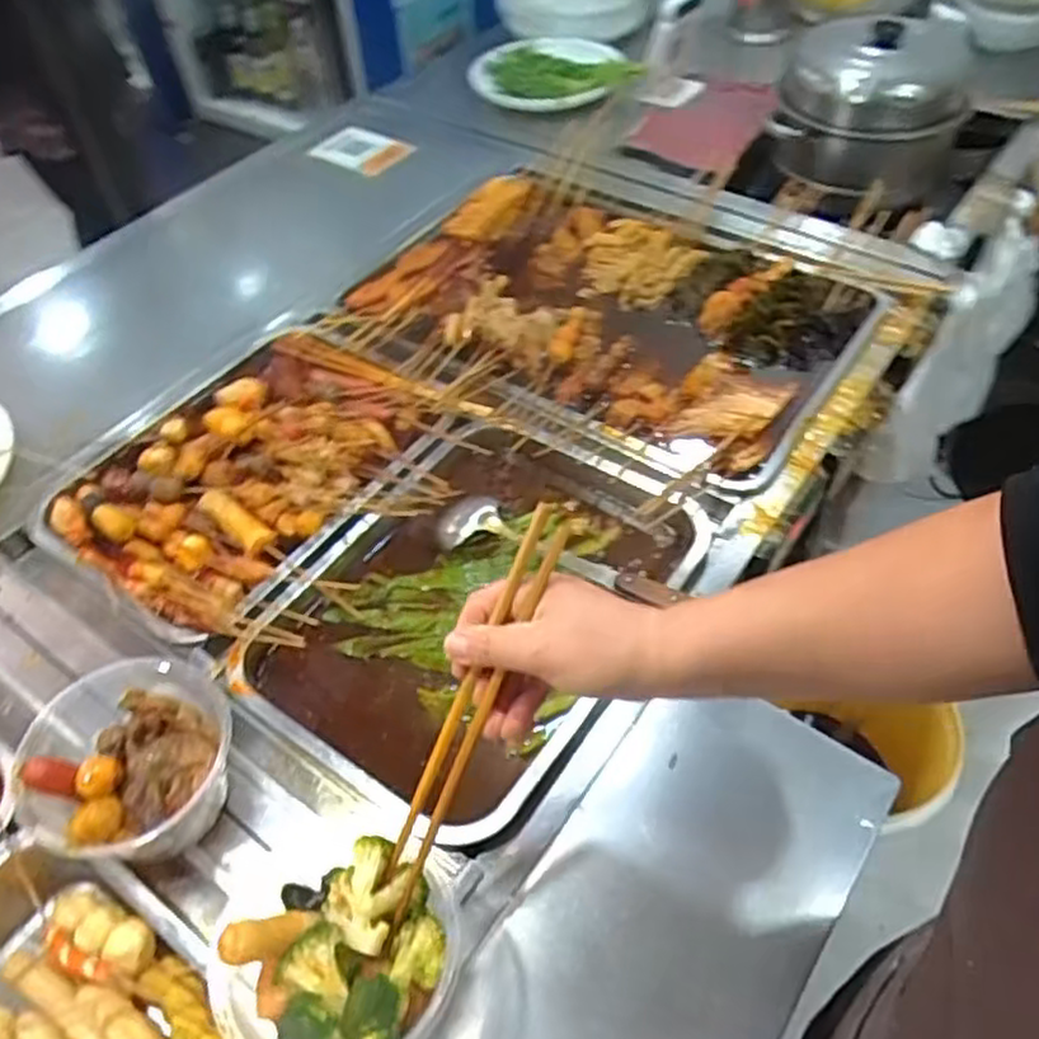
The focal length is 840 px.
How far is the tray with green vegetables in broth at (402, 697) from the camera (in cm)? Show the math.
Opposite edges: (622, 456), (389, 795)
Actual size ≈ 37.2 cm
Size in pixels = √((622 − 389)² + (795 − 456)²) = 411 px
Distance = focal length × actual size ÷ size in pixels = 840 × 37.2 ÷ 411 = 76.0 cm
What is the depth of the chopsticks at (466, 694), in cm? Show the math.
Opposite edges: (565, 528), (390, 933)
Actual size ≈ 27.2 cm
Size in pixels = √((565 − 390)² + (933 − 528)²) = 441 px
Distance = focal length × actual size ÷ size in pixels = 840 × 27.2 ÷ 441 = 51.8 cm
